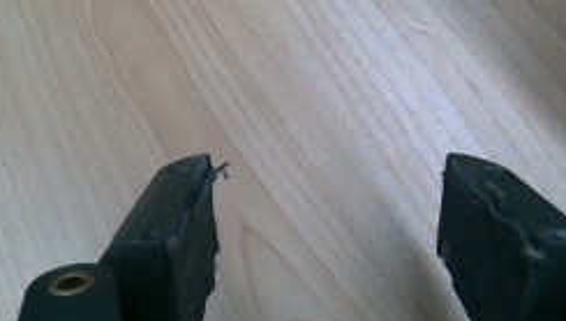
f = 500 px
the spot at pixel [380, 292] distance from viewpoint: 13.6 centimetres
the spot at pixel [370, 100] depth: 15.5 centimetres
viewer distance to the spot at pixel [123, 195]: 16.4 centimetres
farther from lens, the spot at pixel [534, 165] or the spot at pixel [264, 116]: the spot at pixel [264, 116]
